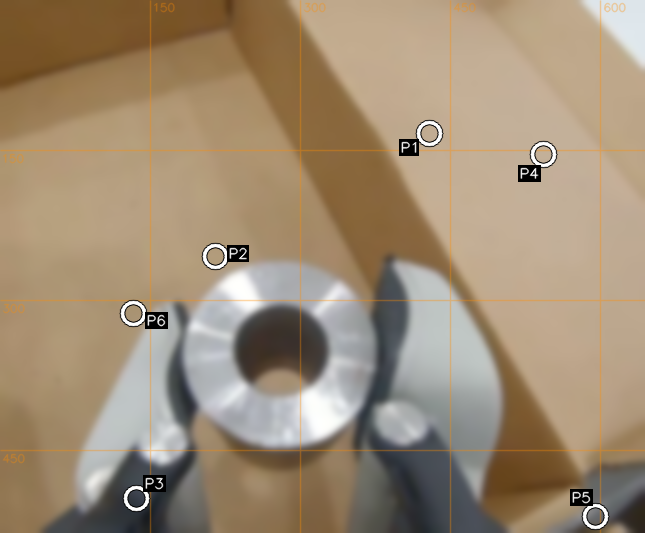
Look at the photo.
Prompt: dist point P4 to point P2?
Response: Approx. 0.184 meters.

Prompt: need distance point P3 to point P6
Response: Approx. 0.183 meters.

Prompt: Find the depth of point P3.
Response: Approx. 0.076 meters.

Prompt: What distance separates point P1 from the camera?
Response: Approx. 0.243 meters.

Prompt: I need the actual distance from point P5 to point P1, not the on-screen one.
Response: Approx. 0.164 meters.

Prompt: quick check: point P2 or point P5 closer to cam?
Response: Point P5.

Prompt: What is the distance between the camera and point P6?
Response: Approx. 0.247 meters.

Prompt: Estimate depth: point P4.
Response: Approx. 0.293 meters.

